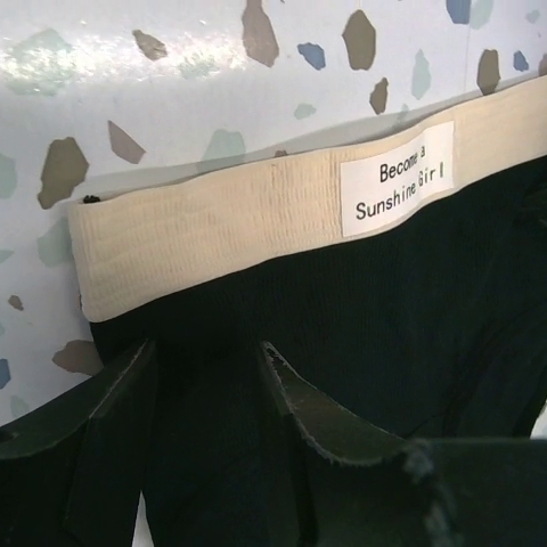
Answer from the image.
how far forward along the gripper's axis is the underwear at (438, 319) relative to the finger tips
4.3 centimetres
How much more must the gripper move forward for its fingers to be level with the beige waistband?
1.7 centimetres
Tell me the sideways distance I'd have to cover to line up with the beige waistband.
Left: 1.6 centimetres
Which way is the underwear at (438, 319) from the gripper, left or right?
Right
